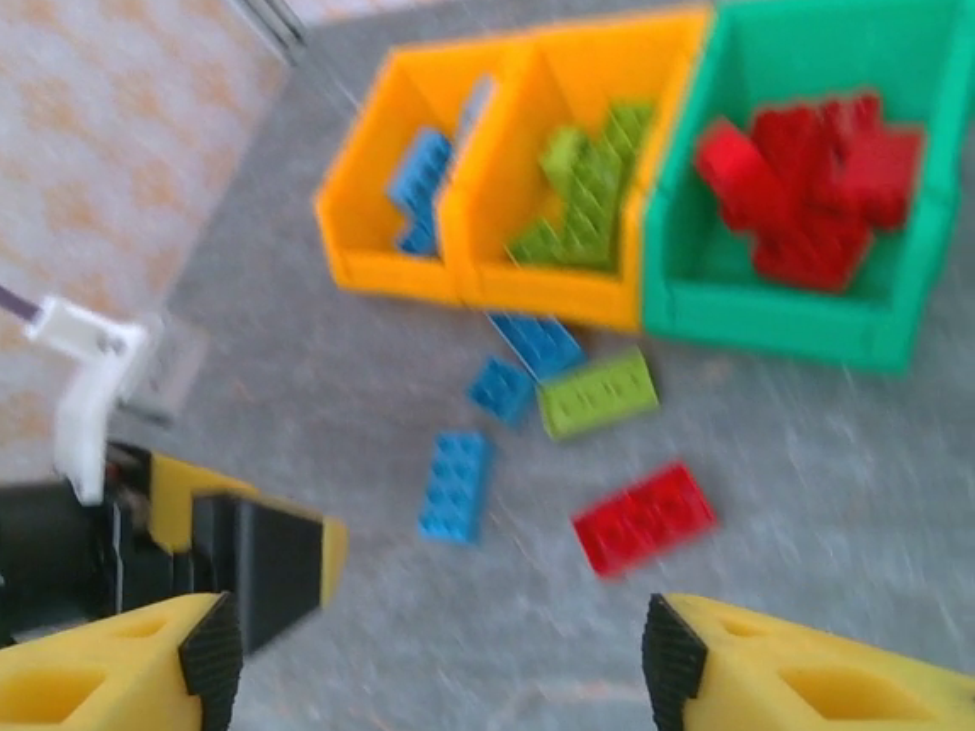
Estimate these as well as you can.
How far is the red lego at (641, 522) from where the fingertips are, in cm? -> 25.8 cm in a straight line.
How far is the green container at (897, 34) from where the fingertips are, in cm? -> 38.3 cm in a straight line.
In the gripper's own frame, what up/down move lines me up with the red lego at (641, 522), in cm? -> It's 13.8 cm down.
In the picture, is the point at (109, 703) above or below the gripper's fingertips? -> In the picture, the point at (109, 703) is below the gripper's fingertips.
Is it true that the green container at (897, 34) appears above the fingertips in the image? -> Yes.
